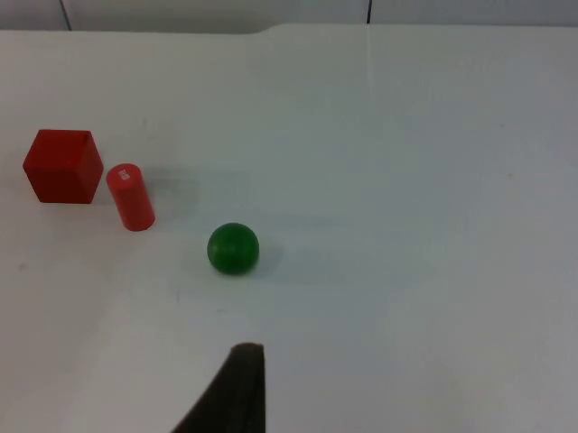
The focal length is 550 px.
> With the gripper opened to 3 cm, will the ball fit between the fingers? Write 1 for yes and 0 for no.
0
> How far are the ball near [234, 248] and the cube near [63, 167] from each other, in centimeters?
~17.1 cm
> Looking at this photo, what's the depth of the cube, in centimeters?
~48.2 cm
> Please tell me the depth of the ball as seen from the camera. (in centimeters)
~44.4 cm
